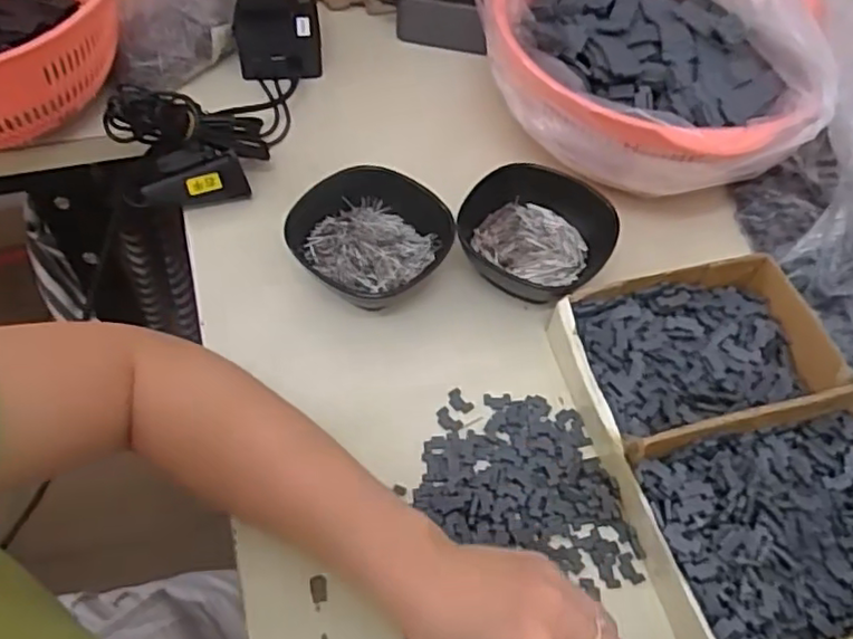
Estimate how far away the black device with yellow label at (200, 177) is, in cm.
54.1
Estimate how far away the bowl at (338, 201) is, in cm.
52.0
